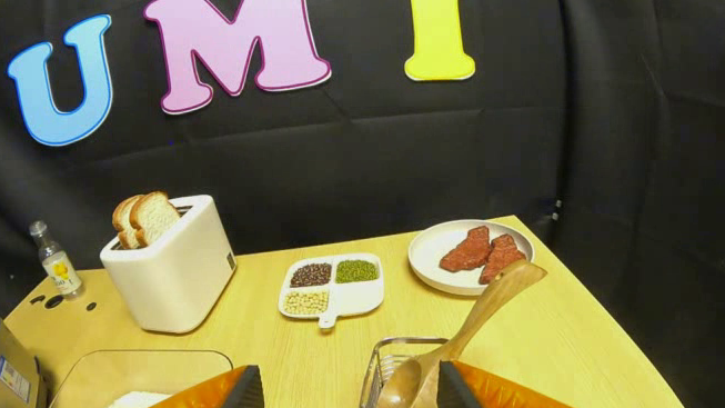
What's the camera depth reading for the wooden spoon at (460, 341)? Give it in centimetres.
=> 24.8 cm
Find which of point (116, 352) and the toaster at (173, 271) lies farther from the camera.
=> The toaster at (173, 271)
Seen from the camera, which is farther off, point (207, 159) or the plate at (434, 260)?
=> Point (207, 159)
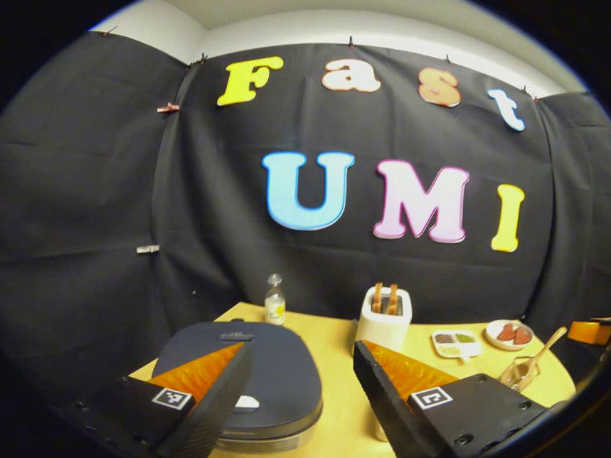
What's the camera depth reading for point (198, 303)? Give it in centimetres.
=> 83.5 cm
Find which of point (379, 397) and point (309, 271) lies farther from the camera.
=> Point (309, 271)
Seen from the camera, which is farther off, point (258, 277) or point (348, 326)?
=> Point (258, 277)
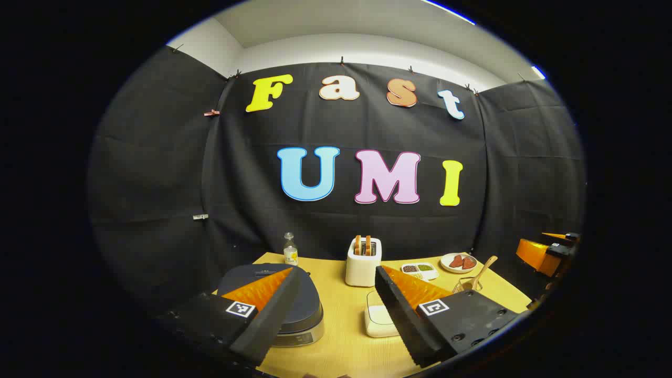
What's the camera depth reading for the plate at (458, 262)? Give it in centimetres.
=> 57.8 cm
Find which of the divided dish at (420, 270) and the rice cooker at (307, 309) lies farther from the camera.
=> The divided dish
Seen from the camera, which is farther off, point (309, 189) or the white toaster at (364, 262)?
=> Point (309, 189)
